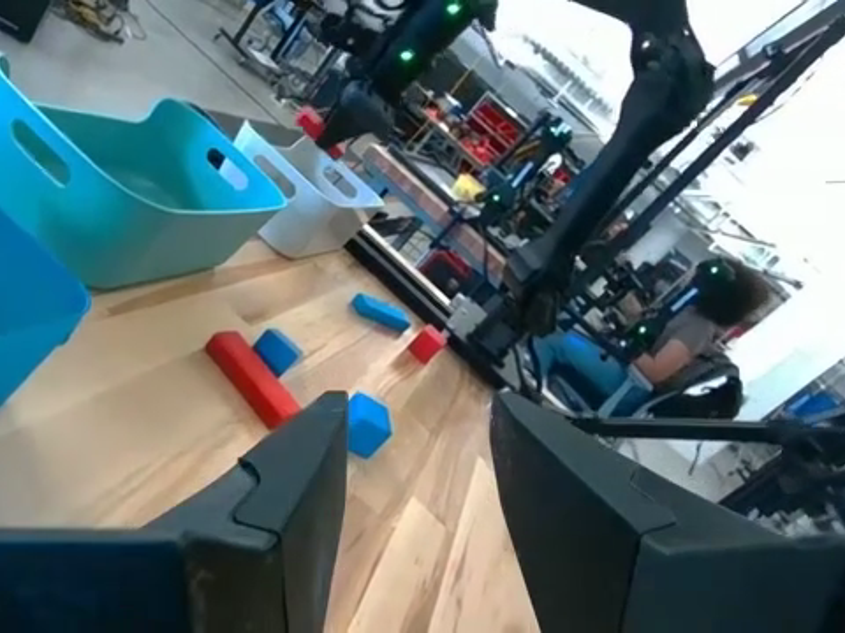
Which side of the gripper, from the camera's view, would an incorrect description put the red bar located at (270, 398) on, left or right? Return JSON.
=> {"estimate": "right"}
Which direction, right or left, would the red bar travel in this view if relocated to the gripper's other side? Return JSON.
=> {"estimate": "right"}
